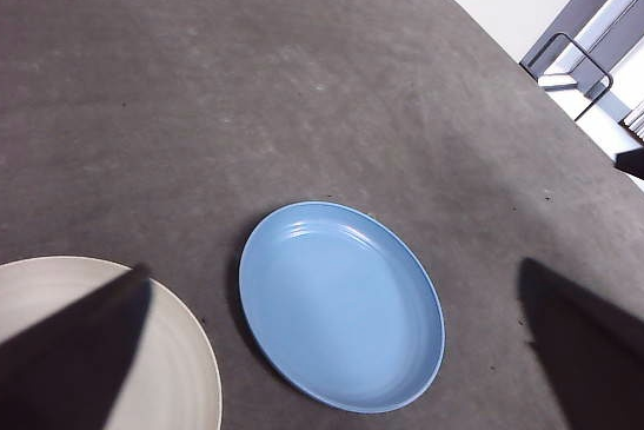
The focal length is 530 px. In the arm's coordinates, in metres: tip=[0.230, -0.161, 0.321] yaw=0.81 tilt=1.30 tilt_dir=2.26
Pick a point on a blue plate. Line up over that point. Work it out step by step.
Blue plate: at (342, 305)
Spot straight below the gripper: below the image
Error right in the image ≈ 0.125 m
Error up in the image ≈ 0.215 m
Image right, in the arm's axes = (cos(yaw), sin(yaw)) = (cos(0.81), sin(0.81)) = (0.689, 0.724)
Image up, in the arm's axes = (-sin(yaw), cos(yaw)) = (-0.724, 0.689)
Move = error right × image right + error up × image up = 0.125 × (0.689, 0.724) + 0.215 × (-0.724, 0.689) = (-0.070, 0.239) m
Goal = tip + move = (0.230, -0.161) + (-0.070, 0.239) = (0.160, 0.078) m
Length of the move = √((-0.070)² + 0.239²) = 0.249 m
Lined up before the move (within 0.02 m)? 0.249 ≥ 0.02, so no
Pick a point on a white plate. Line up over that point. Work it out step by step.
White plate: at (176, 363)
Spot straight below the gripper: below the image
Error right in the image ≈ -0.005 m
Error up in the image ≈ 0.132 m
Image right, in the arm's axes = (cos(yaw), sin(yaw)) = (cos(0.81), sin(0.81)) = (0.689, 0.724)
Image up, in the arm's axes = (-sin(yaw), cos(yaw)) = (-0.724, 0.689)
Move = error right × image right + error up × image up = -0.005 × (0.689, 0.724) + 0.132 × (-0.724, 0.689) = (-0.099, 0.087) m
Goal = tip + move = (0.230, -0.161) + (-0.099, 0.087) = (0.131, -0.074) m
Length of the move = √((-0.099)² + 0.087²) = 0.132 m
Lined up before the move (within 0.02 m)? 0.132 ≥ 0.02, so no
